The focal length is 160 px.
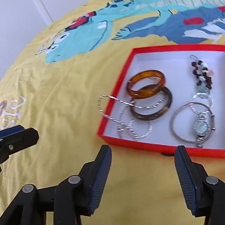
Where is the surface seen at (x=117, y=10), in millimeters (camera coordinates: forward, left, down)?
(634, -4, -459)

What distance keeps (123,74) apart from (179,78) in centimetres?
10.7

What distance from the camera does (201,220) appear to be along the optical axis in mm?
138

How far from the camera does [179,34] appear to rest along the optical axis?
34.7 cm

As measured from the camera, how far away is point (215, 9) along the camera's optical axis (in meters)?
0.355

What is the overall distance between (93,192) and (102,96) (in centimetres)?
27.1

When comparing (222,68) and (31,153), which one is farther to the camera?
(31,153)

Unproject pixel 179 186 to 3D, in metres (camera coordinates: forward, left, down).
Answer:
(0.179, -0.081, 0.096)

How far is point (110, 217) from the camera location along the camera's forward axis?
19.3cm

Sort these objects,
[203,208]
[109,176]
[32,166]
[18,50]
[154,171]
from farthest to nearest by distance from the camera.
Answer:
[18,50], [32,166], [109,176], [154,171], [203,208]

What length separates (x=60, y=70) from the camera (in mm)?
487

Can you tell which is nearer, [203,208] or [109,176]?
[203,208]

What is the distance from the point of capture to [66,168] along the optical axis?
0.896ft

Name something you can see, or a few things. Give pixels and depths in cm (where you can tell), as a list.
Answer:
- bedspread (47, 92): 45.4 cm
- silver chain (114, 120)
- silver hoop (175, 128)
- amber bangle (147, 90)
- red box (213, 151): 15.9 cm
- wristwatch (201, 130): 20.5 cm

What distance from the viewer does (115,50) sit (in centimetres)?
41.5

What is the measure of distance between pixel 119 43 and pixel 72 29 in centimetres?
42.7

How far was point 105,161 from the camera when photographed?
0.330 ft

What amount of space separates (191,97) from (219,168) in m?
0.127
